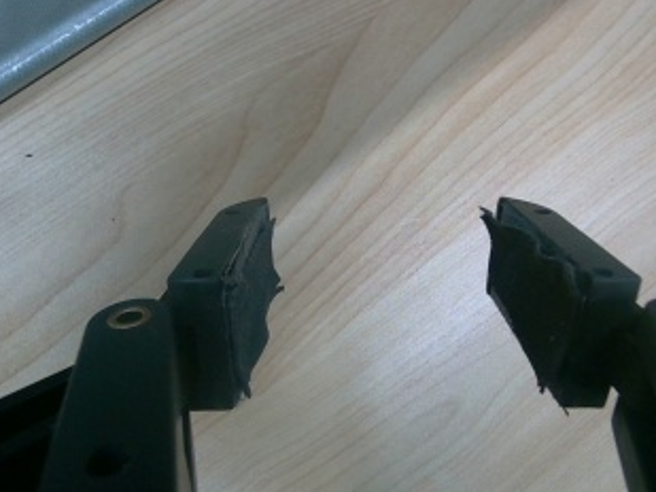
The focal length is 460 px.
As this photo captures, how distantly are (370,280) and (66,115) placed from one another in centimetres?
12.0

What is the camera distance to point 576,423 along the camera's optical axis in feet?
0.558

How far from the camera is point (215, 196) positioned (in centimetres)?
16.5

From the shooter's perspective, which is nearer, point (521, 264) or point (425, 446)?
point (521, 264)

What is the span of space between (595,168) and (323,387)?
0.134 m

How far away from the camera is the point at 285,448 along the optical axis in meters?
0.162

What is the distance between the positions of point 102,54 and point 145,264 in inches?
2.95

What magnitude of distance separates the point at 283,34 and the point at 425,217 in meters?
0.085

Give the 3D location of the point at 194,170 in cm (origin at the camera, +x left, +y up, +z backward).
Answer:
(4.7, 2.6, -16.5)

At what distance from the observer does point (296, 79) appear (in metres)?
0.169

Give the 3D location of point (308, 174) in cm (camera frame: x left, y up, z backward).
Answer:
(0.7, 2.6, -16.7)

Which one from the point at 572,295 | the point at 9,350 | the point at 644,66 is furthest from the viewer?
the point at 644,66

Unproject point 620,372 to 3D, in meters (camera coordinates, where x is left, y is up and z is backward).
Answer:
(-0.050, -0.021, -0.075)

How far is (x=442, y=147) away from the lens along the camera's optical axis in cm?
17.1

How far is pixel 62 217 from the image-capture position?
0.528ft

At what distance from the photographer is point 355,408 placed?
0.165m

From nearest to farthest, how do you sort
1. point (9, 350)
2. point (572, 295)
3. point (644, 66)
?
point (572, 295) < point (9, 350) < point (644, 66)

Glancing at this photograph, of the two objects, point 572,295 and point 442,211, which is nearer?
point 572,295

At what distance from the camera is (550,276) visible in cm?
8.4

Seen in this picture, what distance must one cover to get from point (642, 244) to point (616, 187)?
25mm

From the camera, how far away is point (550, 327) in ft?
0.272

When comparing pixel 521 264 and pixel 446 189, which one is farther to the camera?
pixel 446 189

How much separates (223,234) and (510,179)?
12.2cm
